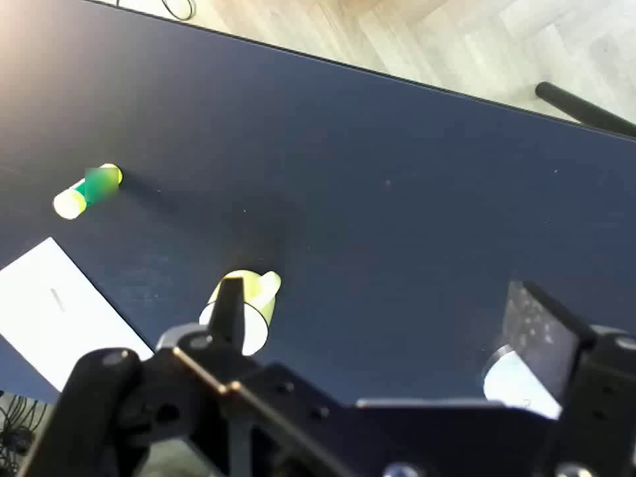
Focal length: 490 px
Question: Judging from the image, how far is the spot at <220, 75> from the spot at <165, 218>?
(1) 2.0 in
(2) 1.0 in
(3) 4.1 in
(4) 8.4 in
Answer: 4

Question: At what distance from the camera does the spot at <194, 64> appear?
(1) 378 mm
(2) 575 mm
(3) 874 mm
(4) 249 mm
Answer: 2

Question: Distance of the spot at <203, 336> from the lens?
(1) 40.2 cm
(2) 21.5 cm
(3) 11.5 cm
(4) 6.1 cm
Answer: 3

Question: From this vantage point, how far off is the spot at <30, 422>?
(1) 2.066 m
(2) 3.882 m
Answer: 1

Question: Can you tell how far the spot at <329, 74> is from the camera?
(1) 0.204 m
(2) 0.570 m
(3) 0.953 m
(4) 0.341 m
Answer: 2

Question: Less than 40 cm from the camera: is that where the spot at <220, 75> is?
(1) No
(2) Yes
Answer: 1

